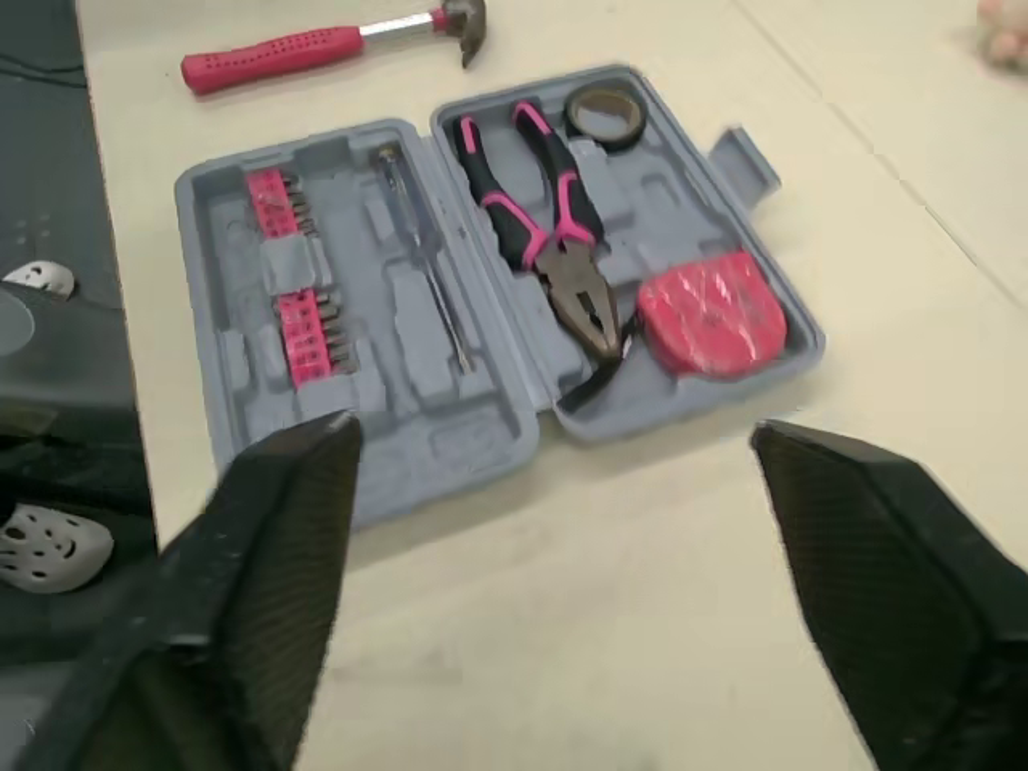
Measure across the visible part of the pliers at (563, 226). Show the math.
Real size: about 4.9 cm
Opposite edges: (502, 254), (596, 212)
Size in pixels = sqrt((596 - 502)^2 + (254 - 212)^2) = 103 px
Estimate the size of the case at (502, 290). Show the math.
Real size: about 24.8 cm
Opposite edges: (201, 364), (752, 230)
Size in pixels = sqrt((752 - 201)^2 + (364 - 230)^2) = 567 px
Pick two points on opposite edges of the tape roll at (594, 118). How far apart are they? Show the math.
Real size: about 4.2 cm
Opposite edges: (566, 118), (646, 118)
Size in pixels = 646 - 566 = 80 px
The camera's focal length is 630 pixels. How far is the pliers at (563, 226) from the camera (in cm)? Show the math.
Distance = focal length * real size / size in pixels = 630 * 4.9 / 103 = 30.0 cm
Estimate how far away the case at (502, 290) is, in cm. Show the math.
Distance = focal length * real size / size in pixels = 630 * 24.8 / 567 = 27.6 cm
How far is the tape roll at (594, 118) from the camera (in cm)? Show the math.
Distance = focal length * real size / size in pixels = 630 * 4.2 / 80 = 33.1 cm
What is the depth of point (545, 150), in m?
0.311
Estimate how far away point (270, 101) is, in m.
0.352
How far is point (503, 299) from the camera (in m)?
0.270
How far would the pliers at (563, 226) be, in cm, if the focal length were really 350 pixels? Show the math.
Distance = focal length * real size / size in pixels = 350 * 4.9 / 103 = 16.7 cm
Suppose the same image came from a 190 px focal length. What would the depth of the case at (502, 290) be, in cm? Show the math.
Distance = focal length * real size / size in pixels = 190 * 24.8 / 567 = 8.3 cm
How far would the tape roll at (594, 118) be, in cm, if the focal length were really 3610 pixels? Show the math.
Distance = focal length * real size / size in pixels = 3610 * 4.2 / 80 = 189.5 cm
